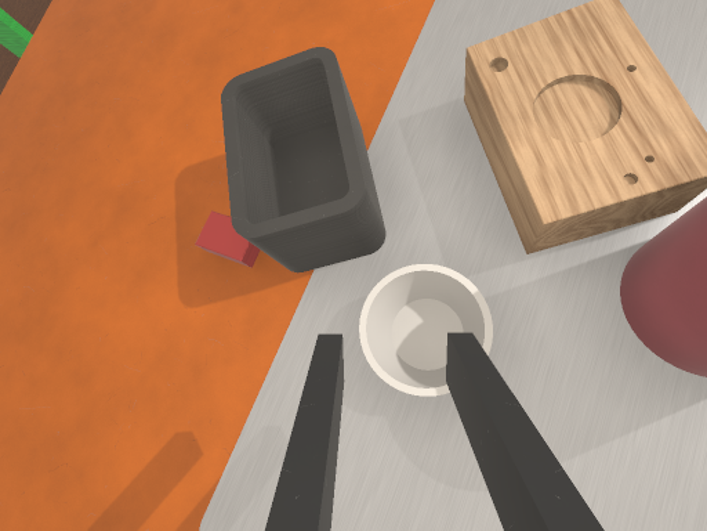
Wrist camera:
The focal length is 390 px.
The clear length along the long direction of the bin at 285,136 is 0.099 m.
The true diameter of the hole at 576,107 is 0.043 m.
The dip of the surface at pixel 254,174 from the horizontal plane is 90 deg.
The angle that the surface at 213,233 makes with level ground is 0 deg.
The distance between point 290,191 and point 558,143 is 0.175 m.
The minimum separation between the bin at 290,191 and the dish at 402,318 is 0.029 m.
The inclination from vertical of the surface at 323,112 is 0 deg.
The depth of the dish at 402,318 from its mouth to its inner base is 0.029 m.
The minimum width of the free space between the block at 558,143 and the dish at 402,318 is 0.043 m.
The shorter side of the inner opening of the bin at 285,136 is 0.061 m.
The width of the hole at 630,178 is 0.006 m.
